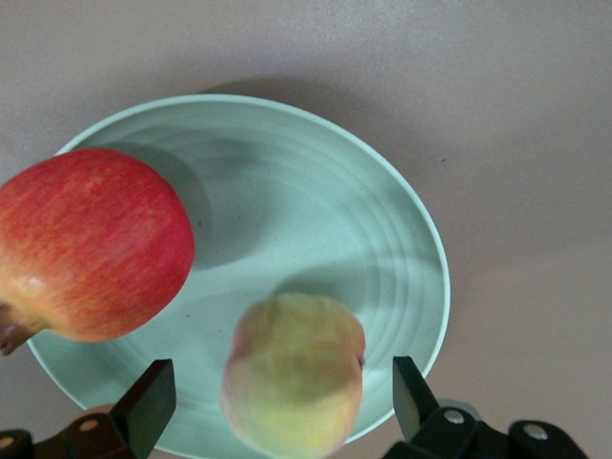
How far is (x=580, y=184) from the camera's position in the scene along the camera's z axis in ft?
0.631

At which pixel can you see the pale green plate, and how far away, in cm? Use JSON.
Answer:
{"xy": [316, 191], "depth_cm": 19.0}

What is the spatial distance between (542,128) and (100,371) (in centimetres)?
28.2

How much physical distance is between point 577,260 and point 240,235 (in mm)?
192

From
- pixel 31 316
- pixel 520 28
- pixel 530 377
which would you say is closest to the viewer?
pixel 31 316

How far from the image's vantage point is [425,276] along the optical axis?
7.63 inches

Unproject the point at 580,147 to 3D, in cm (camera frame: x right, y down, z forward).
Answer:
(13.8, -4.2, 18.5)

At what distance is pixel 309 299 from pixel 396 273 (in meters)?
0.050

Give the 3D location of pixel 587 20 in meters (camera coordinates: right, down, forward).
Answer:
(0.124, -0.093, 0.163)

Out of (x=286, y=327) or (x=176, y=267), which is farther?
(x=286, y=327)

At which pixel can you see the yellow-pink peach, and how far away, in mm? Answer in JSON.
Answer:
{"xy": [295, 374], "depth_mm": 165}

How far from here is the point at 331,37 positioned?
0.165m

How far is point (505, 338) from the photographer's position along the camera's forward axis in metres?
0.233

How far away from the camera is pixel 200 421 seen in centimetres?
24.4

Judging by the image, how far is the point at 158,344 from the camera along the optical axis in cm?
22.8

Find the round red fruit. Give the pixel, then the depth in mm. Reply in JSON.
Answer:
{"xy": [91, 244], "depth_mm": 128}

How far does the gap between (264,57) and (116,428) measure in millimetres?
154

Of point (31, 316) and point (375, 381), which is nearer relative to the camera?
point (31, 316)

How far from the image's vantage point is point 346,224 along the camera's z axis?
0.197 m

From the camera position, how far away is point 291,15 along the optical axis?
0.531 feet
